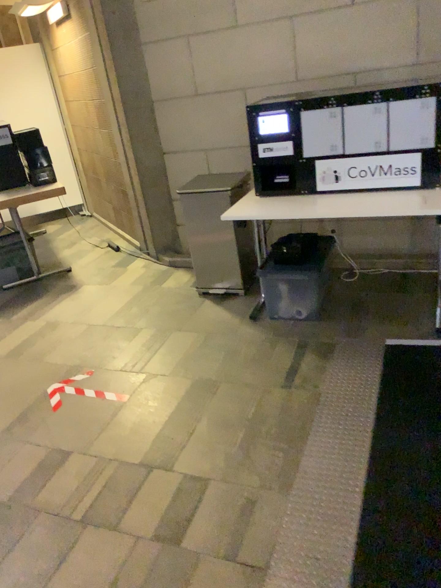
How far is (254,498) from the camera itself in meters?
1.81

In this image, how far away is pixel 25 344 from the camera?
10.4 ft

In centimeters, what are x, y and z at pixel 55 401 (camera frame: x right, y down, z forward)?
(-86, 60, 254)

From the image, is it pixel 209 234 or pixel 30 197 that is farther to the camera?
pixel 30 197

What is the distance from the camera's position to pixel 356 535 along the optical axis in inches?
62.4

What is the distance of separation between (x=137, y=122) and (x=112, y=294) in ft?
4.55

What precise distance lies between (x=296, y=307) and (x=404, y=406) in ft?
3.18

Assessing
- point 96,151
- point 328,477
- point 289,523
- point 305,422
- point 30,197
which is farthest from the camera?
point 96,151

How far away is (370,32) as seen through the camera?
10.1 feet

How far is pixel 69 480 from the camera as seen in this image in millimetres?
2023

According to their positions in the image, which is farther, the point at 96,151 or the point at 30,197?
the point at 96,151

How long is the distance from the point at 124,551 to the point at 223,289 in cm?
199

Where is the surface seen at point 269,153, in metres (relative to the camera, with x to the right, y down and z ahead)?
(0.28, -0.76, 2.75)

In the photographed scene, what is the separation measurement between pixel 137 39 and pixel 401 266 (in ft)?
8.35

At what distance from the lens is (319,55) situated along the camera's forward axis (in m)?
3.22

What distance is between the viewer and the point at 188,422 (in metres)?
2.25

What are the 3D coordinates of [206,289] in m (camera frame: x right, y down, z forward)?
(-0.09, 0.01, 3.46)

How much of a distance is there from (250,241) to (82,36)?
2.24m

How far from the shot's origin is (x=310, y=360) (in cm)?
255

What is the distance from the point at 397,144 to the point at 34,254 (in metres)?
3.48

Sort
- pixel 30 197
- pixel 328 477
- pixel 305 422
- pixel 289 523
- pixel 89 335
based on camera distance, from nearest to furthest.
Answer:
pixel 289 523, pixel 328 477, pixel 305 422, pixel 89 335, pixel 30 197

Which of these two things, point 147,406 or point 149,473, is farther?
point 147,406

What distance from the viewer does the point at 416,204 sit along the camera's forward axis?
8.09 feet
